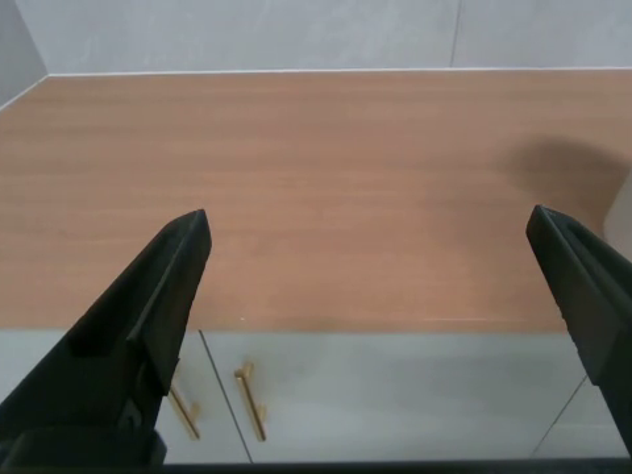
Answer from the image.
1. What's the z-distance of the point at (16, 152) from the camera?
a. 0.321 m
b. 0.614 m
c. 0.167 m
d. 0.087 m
b
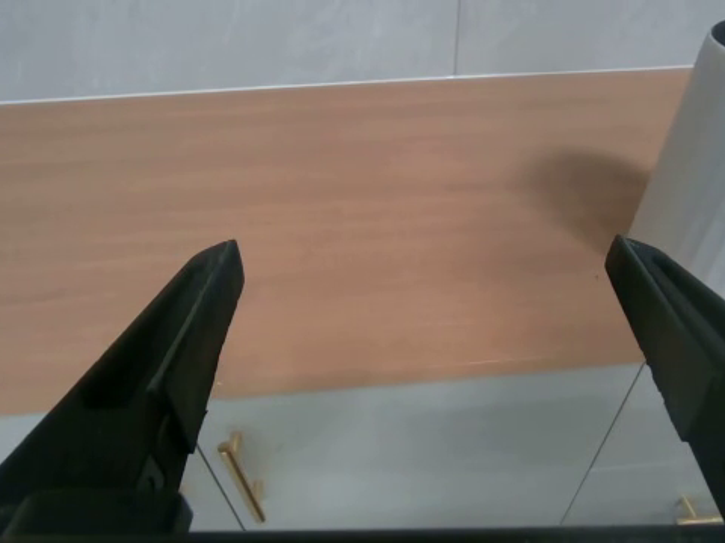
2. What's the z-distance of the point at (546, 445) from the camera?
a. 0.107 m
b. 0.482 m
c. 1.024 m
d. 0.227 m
b
